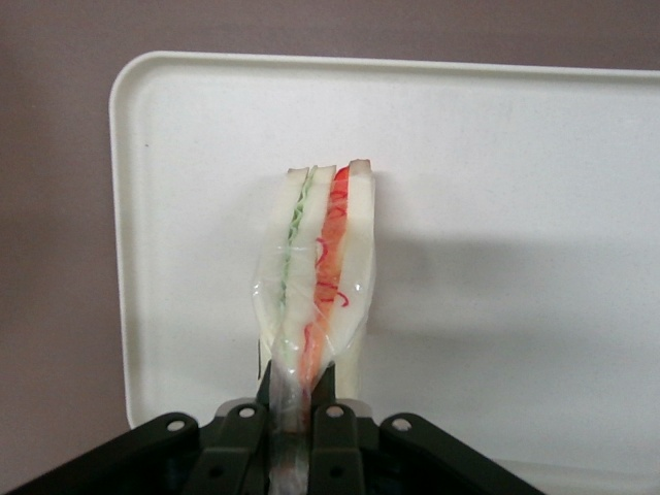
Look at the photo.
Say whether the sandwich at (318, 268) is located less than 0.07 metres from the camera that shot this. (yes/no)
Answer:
no
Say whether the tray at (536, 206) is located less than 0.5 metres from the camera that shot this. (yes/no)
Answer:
yes
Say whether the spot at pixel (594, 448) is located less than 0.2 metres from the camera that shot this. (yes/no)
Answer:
no
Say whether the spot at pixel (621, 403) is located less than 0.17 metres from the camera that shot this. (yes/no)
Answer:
no
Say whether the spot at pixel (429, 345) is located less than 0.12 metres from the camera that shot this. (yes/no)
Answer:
no
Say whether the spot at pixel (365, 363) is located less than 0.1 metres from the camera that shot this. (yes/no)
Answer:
no
